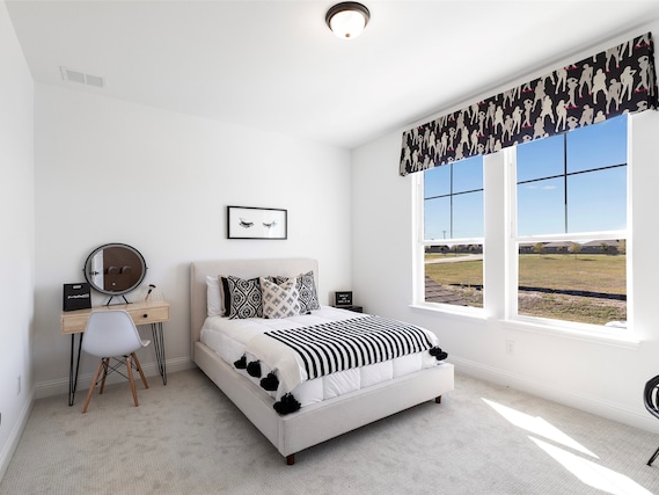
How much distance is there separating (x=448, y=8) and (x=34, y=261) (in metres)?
3.76

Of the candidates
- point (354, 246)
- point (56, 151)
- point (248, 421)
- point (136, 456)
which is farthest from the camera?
point (354, 246)

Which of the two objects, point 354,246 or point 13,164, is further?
point 354,246

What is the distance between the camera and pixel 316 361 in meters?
2.18

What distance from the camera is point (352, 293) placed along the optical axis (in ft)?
16.3

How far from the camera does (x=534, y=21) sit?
7.59 feet

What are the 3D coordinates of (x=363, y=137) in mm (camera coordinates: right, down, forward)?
(448, -1480, 4568)

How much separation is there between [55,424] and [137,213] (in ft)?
6.26

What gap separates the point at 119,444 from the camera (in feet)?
7.26

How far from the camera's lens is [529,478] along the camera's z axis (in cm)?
194

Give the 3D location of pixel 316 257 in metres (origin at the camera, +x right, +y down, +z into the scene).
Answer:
(-0.18, 0.15, 4.72)

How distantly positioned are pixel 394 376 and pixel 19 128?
3.33 metres

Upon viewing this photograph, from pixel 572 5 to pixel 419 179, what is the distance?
2.14 metres

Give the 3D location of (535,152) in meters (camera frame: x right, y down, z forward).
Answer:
(1.85, -0.86, 3.10)

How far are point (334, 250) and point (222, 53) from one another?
9.53ft

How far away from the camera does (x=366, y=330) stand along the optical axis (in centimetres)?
268

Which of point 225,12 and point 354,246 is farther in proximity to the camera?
point 354,246

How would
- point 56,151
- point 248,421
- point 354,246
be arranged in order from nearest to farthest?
point 248,421 < point 56,151 < point 354,246

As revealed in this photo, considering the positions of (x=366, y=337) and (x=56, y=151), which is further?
(x=56, y=151)

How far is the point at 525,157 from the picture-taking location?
10.4 feet

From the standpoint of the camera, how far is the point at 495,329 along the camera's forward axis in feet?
10.8

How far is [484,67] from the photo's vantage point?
2.87 meters

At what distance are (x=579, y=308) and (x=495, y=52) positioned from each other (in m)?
2.18
